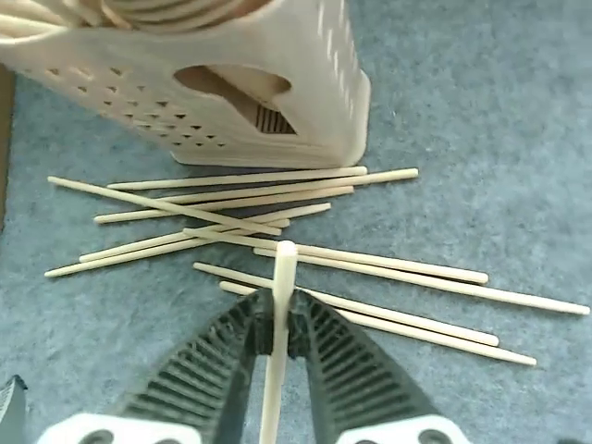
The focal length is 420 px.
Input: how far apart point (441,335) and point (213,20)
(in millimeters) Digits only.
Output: 198
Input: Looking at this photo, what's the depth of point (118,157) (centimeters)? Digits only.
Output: 32.0
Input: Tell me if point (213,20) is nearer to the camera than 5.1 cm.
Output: no
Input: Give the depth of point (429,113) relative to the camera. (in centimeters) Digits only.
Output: 26.5
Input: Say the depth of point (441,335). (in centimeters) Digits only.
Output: 23.8
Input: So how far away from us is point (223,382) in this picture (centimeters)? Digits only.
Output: 8.9
